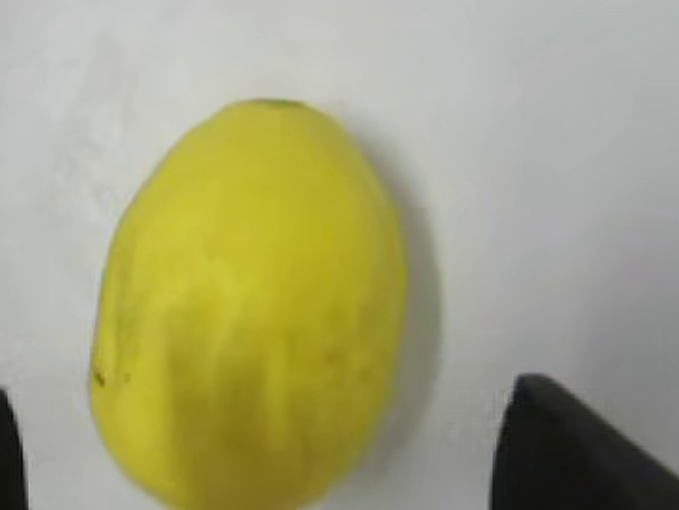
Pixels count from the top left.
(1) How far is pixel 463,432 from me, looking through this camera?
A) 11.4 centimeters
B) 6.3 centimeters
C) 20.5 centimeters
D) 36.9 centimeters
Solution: C
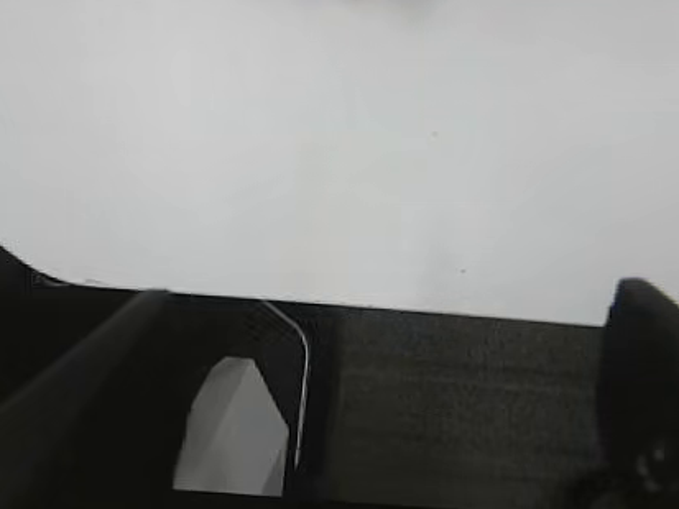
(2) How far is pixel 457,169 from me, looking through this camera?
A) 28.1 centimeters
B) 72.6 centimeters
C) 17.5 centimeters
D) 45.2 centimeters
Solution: A
